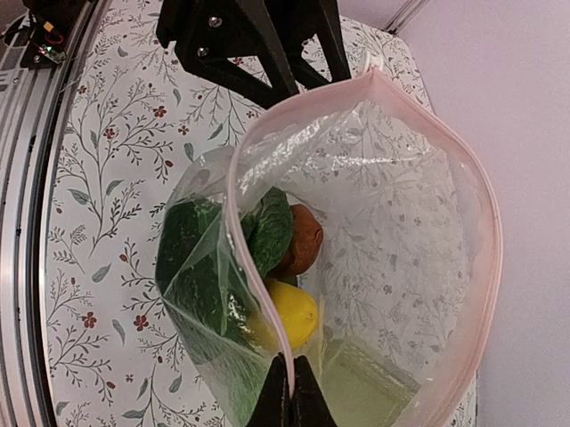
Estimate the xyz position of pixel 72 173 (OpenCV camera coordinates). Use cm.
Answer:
(-27.0, -4.8, 31.5)

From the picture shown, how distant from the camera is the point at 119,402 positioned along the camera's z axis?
265mm

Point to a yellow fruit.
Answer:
(289, 311)

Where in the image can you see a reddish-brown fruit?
[304,238]

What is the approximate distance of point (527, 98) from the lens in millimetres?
407

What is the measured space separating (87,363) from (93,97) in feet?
1.145

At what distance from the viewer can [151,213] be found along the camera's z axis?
0.344 meters

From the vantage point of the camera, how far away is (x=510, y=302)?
446mm

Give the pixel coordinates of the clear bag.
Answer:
(400, 197)

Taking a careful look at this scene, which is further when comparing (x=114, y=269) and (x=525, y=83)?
(x=525, y=83)

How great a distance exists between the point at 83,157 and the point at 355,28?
0.630m

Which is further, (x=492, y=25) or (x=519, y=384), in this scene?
(x=492, y=25)

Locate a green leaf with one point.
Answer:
(191, 258)

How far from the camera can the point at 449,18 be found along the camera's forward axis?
0.543 m

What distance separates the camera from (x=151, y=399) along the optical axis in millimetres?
281

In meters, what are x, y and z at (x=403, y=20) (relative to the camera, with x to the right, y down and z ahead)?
(0.316, -0.517, 0.670)

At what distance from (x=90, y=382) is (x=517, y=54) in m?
0.844

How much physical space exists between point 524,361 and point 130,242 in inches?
26.65

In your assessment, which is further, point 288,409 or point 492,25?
point 492,25

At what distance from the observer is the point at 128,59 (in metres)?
0.385

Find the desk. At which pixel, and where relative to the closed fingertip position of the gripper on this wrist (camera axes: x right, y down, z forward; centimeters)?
(116, 151), offset (-22.2, -12.9, 25.2)

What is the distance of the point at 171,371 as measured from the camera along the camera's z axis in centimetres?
30.0

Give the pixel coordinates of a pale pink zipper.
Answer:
(233, 233)
